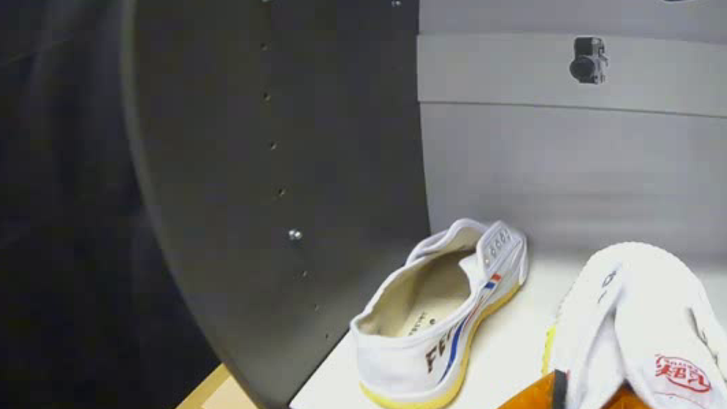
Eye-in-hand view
Query: How far into the scene is point (419,78), counting from the camera? (in centimetres)
Result: 41.7
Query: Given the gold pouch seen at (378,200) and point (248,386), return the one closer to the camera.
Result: no gold pouch in this image
Query: For the log: distance between the pale back panel seen at (603,90) and point (671,192)? (in centimetres)
Result: 12.8
